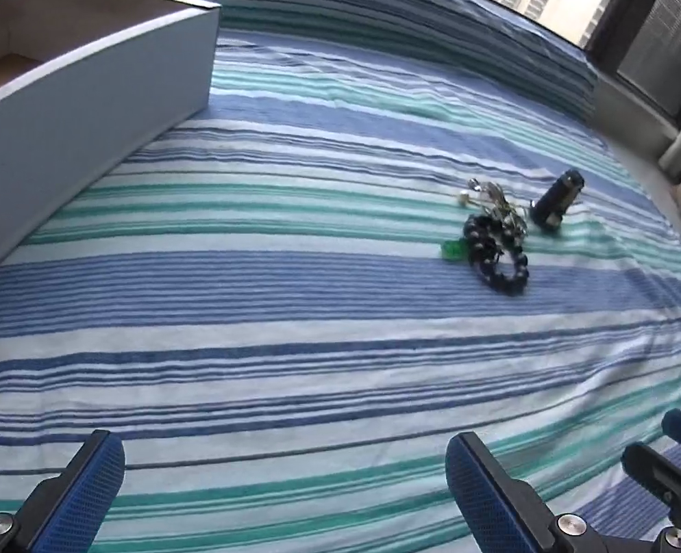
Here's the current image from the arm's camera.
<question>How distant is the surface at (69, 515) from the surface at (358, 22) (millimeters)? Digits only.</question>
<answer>667</answer>
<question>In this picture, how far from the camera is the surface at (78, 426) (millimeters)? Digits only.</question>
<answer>161</answer>
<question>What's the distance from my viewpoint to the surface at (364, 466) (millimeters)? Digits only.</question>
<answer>197</answer>
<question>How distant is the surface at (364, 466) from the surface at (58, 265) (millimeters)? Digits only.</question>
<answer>207</answer>
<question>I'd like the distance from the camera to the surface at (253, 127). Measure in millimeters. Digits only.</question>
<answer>347</answer>
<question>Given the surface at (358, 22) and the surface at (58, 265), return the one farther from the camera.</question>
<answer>surface at (358, 22)</answer>
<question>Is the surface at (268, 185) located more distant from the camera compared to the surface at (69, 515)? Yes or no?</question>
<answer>Yes.</answer>
